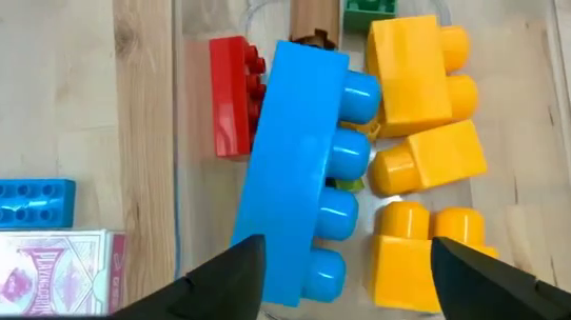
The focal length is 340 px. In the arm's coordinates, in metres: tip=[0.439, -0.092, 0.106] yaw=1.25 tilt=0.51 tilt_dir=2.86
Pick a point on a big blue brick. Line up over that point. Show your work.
Big blue brick: pixel (297, 174)
Going straight down, the gripper lands at: (341, 246)
Error right in the image ≈ -0.022 m
Error up in the image ≈ 0.035 m
Image right, in the arm's axes = (cos(yaw), sin(yaw)) = (cos(1.25), sin(1.25)) = (0.315, 0.949)
Image up, in the arm's axes = (-sin(yaw), cos(yaw)) = (-0.949, 0.315)
Move = error right × image right + error up × image up = -0.022 × (0.315, 0.949) + 0.035 × (-0.949, 0.315) = (-0.040, -0.010) m
New position = tip + move = (0.439, -0.092) + (-0.040, -0.010) = (0.399, -0.102) m
Distance to move = √((-0.040)² + (-0.010)²) = 0.041 m
Lined up before the move (within 0.02 m)? 0.041 ≥ 0.02, so no
